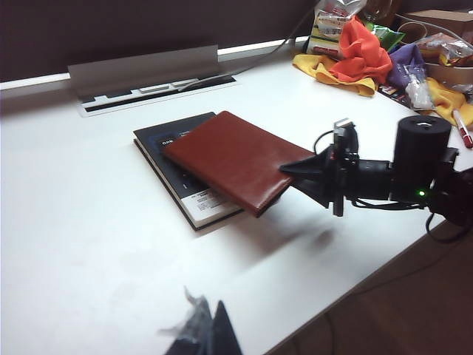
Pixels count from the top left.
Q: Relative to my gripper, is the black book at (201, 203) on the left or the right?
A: left
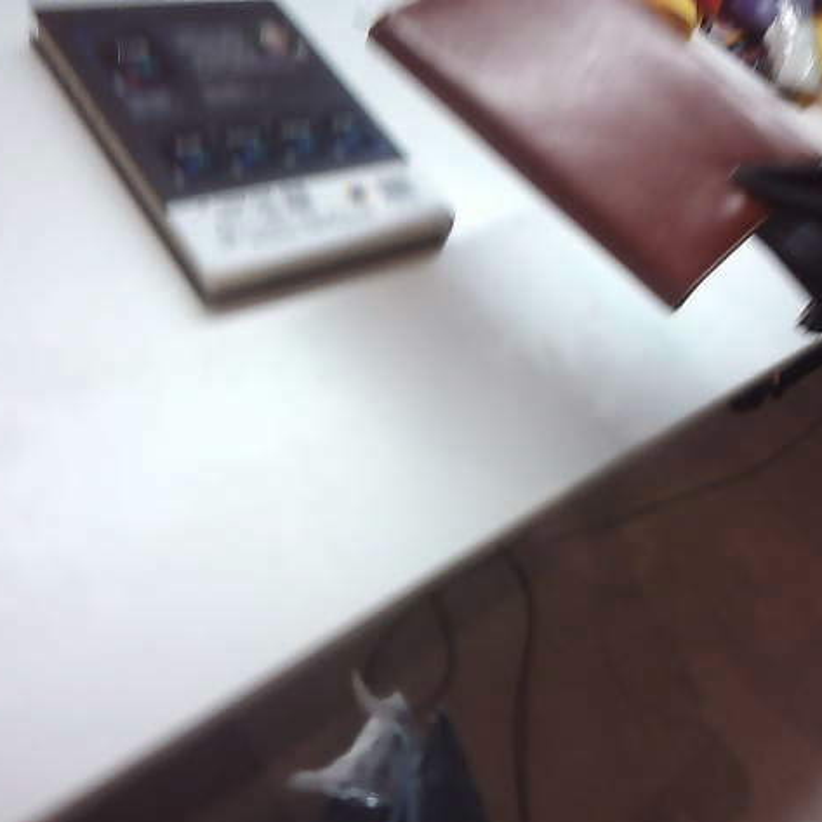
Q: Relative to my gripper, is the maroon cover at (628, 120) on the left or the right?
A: right
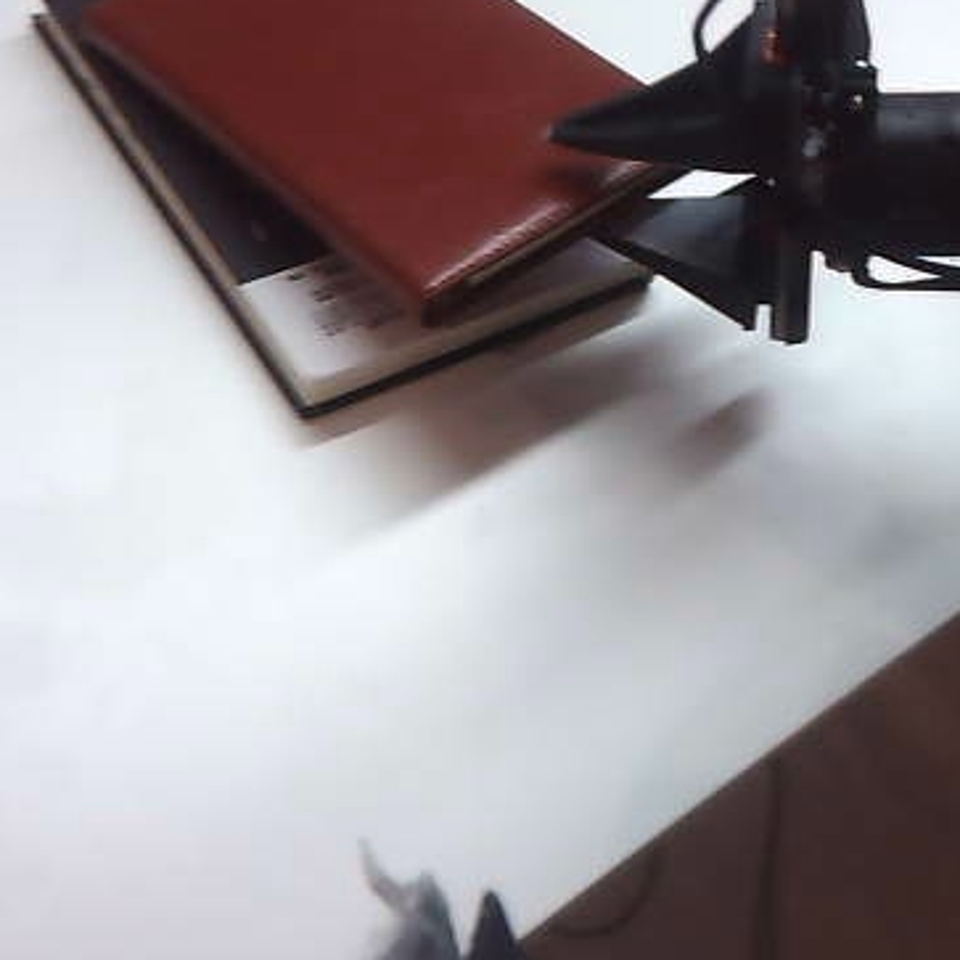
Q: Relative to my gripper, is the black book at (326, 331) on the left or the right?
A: left
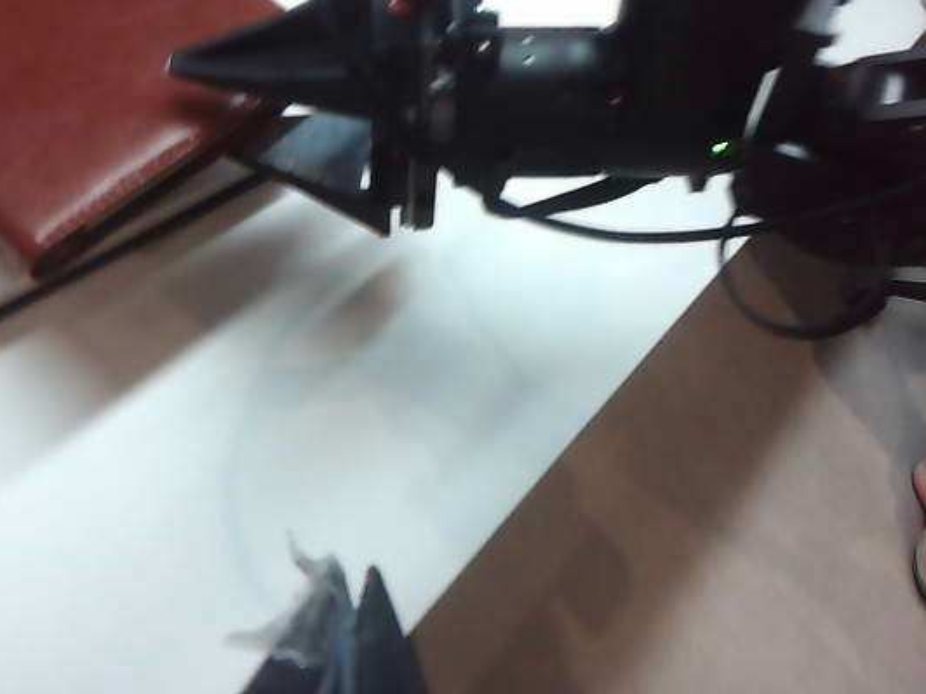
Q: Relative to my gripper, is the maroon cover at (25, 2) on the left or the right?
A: left
